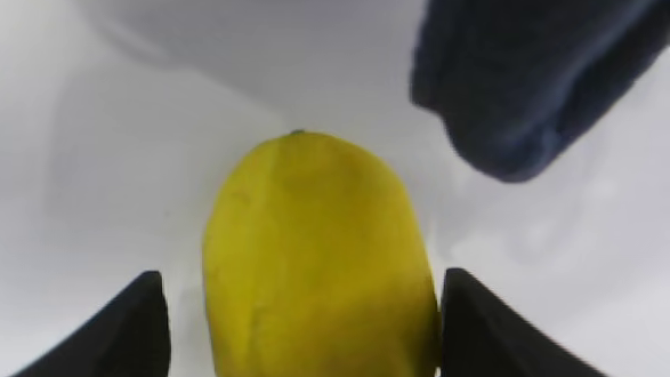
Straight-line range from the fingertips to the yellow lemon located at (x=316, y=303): 0.020 metres.
